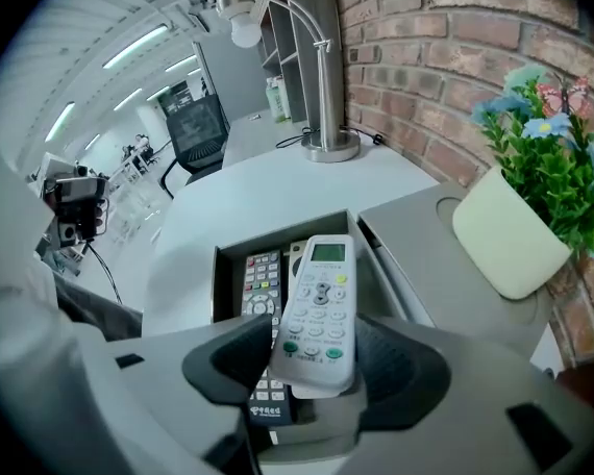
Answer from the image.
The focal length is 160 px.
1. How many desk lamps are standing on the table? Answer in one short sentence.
There is one desk lamp on the table.
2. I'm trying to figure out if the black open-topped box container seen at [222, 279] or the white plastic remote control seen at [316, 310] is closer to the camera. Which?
the white plastic remote control
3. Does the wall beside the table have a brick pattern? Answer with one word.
Yes
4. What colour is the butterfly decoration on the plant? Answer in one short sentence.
The butterfly is red.
